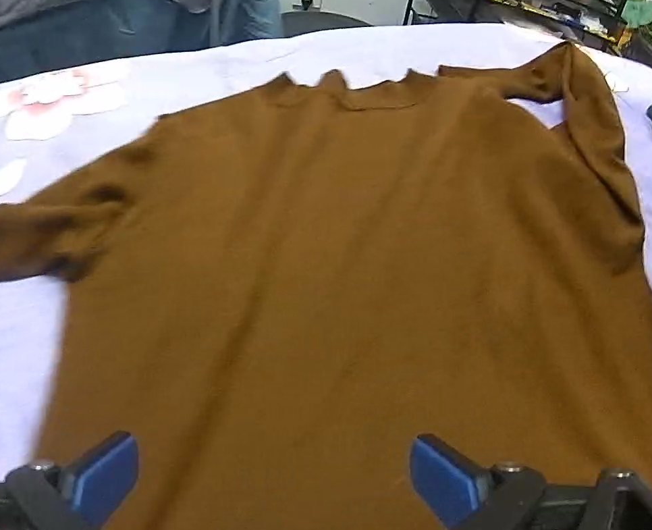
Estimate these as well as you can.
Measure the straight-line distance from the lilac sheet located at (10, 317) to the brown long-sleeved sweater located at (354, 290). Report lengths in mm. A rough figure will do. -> 216
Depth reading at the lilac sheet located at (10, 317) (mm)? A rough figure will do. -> 267
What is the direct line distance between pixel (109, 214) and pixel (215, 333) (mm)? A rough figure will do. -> 123
